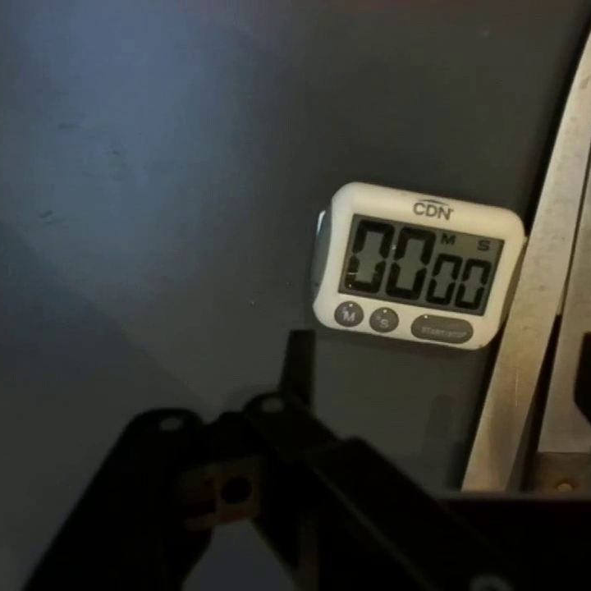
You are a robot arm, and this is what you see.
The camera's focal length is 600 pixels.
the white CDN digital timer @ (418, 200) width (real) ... 3in
